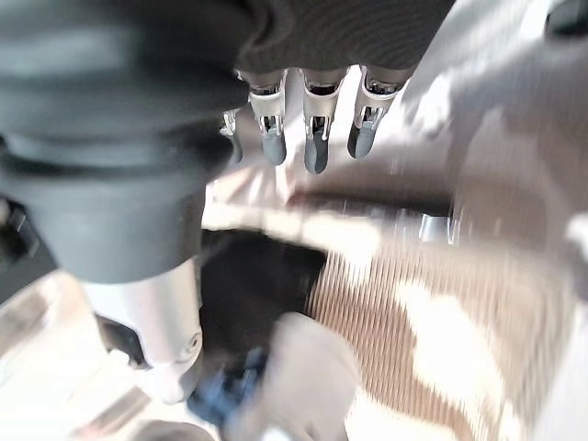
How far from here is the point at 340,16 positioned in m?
0.066

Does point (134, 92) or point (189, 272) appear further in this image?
point (189, 272)

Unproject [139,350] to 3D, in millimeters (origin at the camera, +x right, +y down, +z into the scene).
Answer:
(-41, 34, 85)

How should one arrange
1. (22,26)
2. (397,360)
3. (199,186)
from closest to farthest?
(22,26)
(199,186)
(397,360)

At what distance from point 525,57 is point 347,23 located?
16.77 inches

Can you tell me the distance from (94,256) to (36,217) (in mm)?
13

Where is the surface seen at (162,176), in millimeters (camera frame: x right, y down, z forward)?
(-24, -12, 59)

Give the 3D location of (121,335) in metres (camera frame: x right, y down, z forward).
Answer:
(-0.045, 0.028, 0.082)

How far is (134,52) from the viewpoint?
0.147ft

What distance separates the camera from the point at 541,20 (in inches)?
12.65

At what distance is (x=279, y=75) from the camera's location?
13.5cm

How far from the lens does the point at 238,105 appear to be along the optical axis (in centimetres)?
6.5

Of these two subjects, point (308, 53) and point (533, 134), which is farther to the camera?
point (533, 134)

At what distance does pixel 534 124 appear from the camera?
36.8 cm

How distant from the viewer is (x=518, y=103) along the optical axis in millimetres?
369

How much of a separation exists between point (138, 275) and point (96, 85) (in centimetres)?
4.3

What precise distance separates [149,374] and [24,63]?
0.279 ft

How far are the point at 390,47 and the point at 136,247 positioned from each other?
0.272 feet

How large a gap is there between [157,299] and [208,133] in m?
0.046

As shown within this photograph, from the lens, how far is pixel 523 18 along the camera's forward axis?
330mm

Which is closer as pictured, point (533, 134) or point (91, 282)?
point (91, 282)

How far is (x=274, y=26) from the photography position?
6.4 centimetres

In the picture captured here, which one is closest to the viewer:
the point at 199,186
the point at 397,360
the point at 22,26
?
the point at 22,26
